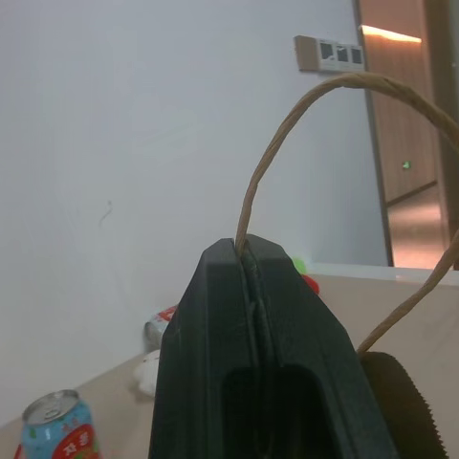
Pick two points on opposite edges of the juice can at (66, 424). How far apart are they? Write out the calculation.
Physical size ≈ 6.1 cm
Edge pixels: (23, 424), (92, 424)
Size in the image = 92 - 23 = 69 px
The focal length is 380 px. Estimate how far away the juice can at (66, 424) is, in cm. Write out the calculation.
Distance = focal length × physical size / size in the image = 380 × 6.1 / 69 = 33.6 cm
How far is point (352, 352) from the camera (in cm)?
6.4
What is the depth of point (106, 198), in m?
0.655
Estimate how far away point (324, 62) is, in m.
1.045
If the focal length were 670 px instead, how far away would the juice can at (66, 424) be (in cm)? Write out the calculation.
Distance = focal length × physical size / size in the image = 670 × 6.1 / 69 = 59.2 cm
